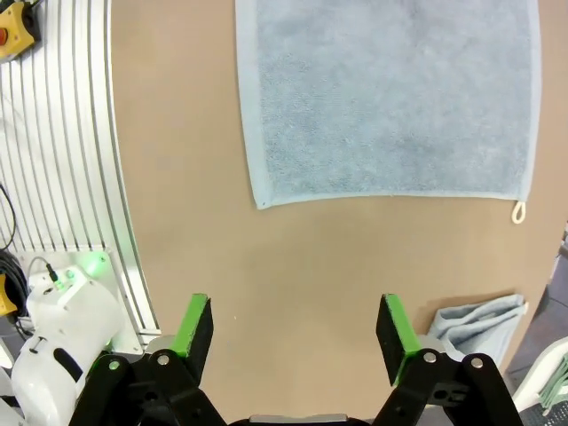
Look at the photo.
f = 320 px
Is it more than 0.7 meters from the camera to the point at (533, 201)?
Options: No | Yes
No

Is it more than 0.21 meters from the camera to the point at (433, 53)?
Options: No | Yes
Yes

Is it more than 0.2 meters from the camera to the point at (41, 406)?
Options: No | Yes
Yes

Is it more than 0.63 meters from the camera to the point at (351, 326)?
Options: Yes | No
No

